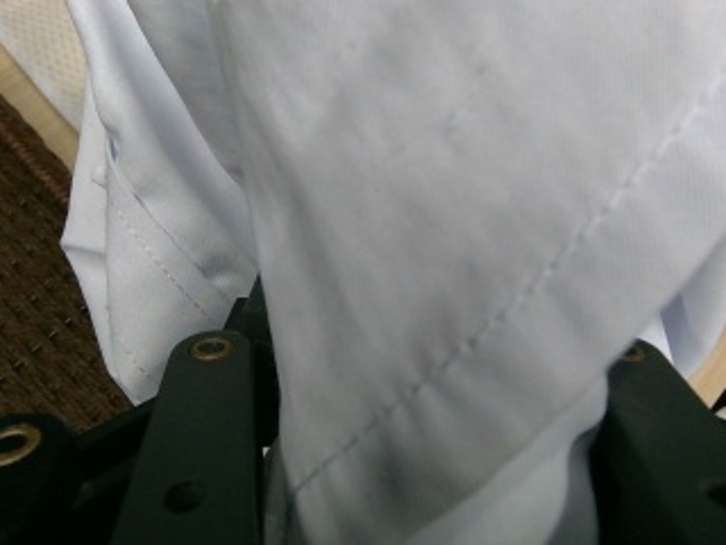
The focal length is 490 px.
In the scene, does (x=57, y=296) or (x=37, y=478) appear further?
(x=57, y=296)

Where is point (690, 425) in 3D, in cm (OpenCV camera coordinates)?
(4.2, 2.0, 6.3)

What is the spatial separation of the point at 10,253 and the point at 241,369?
30.3 cm

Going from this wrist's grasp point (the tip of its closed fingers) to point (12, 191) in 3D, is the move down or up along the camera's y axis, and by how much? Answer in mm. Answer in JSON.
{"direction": "up", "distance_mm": 58}

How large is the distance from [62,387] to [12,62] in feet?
0.734

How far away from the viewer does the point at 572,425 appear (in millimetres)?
64

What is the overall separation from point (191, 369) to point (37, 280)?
0.933 ft

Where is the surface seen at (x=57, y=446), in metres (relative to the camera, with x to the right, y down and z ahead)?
(-0.037, 0.021, 0.058)

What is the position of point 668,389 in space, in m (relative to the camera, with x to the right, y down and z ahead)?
(0.044, 0.017, 0.071)

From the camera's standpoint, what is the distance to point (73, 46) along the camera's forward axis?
13.01 inches

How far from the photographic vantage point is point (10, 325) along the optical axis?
0.954 ft

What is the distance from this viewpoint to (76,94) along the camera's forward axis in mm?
323

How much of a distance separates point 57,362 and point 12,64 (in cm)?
20.7

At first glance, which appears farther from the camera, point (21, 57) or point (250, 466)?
point (21, 57)

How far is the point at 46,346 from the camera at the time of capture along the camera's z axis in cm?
29.1

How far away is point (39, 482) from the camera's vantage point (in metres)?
0.053

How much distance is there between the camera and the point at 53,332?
29.3 cm

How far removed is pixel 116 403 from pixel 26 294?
0.289 feet

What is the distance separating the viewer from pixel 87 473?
0.213ft

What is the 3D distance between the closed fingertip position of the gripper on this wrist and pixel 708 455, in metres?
0.065

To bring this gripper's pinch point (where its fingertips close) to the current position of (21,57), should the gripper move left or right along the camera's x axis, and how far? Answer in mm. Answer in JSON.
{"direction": "left", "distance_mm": 239}

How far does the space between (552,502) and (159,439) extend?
0.050 m

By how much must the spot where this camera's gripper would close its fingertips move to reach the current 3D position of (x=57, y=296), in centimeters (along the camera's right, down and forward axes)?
(-19.7, 0.8, 18.5)

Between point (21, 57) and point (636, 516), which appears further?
point (21, 57)

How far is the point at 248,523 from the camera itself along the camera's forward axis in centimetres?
4.8
